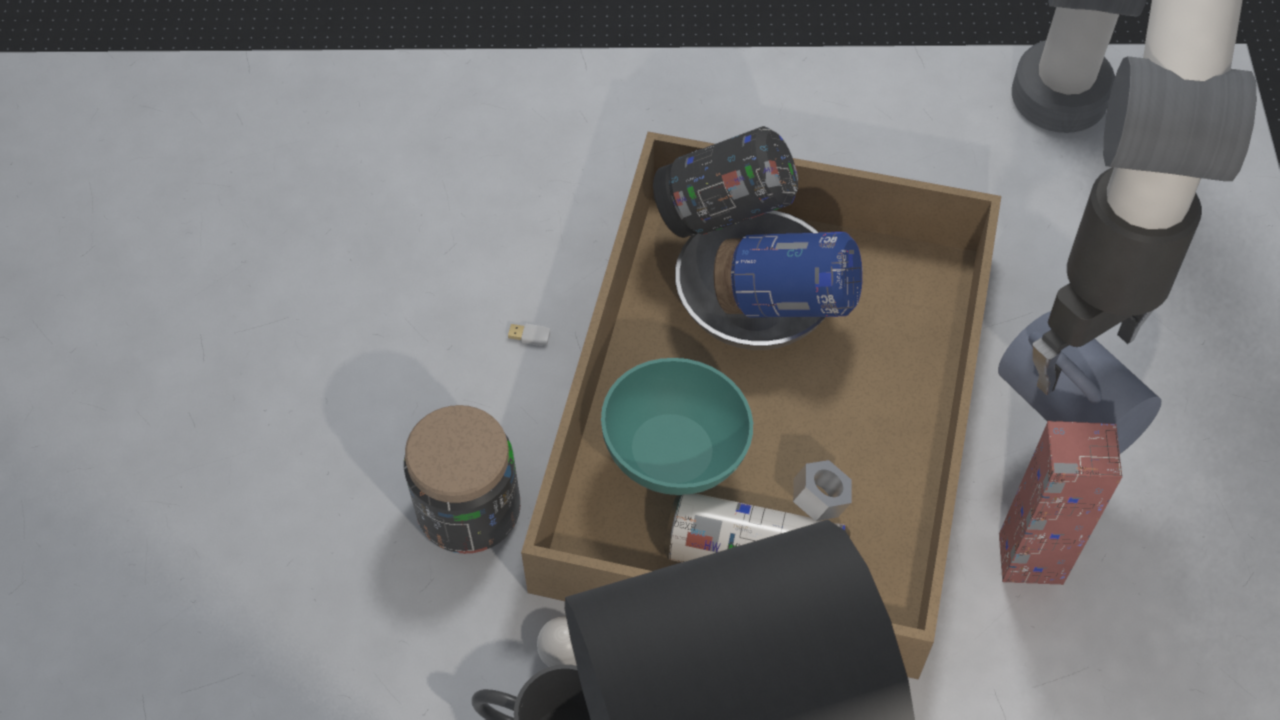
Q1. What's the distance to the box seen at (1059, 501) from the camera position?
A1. 3.7 feet.

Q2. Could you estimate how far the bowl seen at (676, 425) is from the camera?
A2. 4.2 feet.

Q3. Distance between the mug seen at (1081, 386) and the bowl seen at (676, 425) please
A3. 1.0 feet.

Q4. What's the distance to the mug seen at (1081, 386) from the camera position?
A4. 3.7 feet.

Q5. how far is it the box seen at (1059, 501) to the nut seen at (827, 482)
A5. 0.6 feet.

